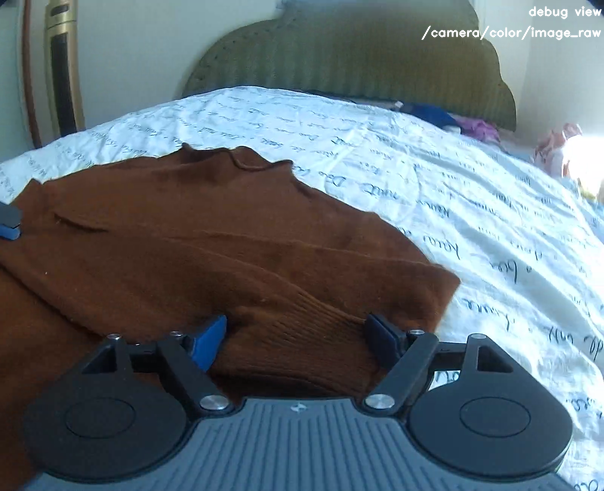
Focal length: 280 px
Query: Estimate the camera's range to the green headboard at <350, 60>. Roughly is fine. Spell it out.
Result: One hundred one centimetres
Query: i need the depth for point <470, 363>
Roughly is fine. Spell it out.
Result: Seven centimetres
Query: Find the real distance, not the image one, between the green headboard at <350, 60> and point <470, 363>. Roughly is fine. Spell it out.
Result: One hundred thirty centimetres
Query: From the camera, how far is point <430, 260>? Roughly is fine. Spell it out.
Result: Twenty-one centimetres
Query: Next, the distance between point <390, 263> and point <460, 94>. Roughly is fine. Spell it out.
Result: One hundred sixty-five centimetres
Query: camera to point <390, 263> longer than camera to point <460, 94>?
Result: No
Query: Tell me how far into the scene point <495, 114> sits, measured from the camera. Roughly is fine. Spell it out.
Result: One hundred thirty-nine centimetres
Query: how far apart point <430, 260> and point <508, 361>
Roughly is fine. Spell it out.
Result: Fifteen centimetres
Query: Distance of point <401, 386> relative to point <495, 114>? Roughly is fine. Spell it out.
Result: Two hundred ten centimetres
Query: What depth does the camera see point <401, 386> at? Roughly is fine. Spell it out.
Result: Six centimetres
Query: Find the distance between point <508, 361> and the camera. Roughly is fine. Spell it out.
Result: Seven centimetres
